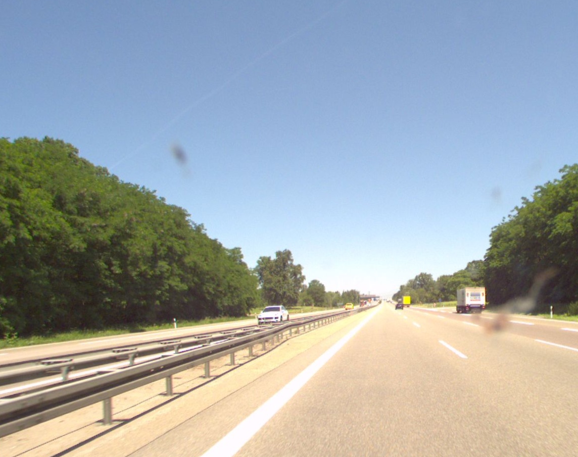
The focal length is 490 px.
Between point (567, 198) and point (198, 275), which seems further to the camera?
point (198, 275)

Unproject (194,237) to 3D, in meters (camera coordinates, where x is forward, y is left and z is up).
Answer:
(71.06, 12.21, -1.61)

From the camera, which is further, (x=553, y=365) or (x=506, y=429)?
(x=553, y=365)

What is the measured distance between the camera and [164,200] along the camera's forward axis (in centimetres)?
6605

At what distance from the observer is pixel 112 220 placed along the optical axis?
159 ft

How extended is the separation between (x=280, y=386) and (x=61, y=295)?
130 ft

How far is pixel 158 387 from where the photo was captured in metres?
9.61

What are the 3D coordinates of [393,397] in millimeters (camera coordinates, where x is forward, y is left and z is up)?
(7386, -1673, -2647)

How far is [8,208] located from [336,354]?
30540mm

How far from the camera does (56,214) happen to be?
39899 millimetres

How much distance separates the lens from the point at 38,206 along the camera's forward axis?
3887 centimetres

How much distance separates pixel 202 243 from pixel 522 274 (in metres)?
45.2

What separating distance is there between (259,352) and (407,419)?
976cm

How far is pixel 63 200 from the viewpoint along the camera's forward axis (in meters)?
43.9

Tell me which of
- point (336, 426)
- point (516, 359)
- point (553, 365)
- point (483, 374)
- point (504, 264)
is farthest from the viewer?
point (504, 264)

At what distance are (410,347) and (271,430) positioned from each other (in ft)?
35.8

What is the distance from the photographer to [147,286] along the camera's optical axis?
186 ft

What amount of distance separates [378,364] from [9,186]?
34.9 metres

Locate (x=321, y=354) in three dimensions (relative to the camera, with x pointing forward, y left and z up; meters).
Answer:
(14.41, -1.01, -3.74)

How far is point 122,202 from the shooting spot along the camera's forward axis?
5194 centimetres

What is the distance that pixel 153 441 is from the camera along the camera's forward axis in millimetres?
5594

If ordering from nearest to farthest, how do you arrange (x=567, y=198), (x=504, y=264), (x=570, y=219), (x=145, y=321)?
(x=570, y=219) → (x=567, y=198) → (x=145, y=321) → (x=504, y=264)
